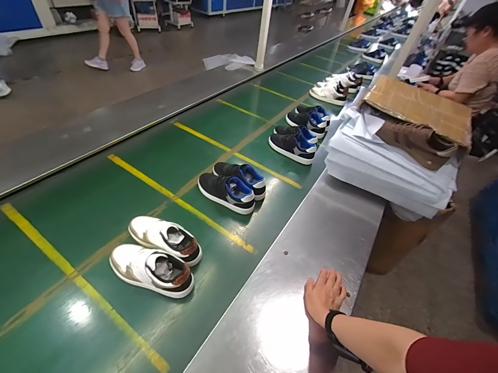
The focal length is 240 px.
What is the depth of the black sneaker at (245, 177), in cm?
88.4
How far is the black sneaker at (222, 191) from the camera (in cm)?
84.6
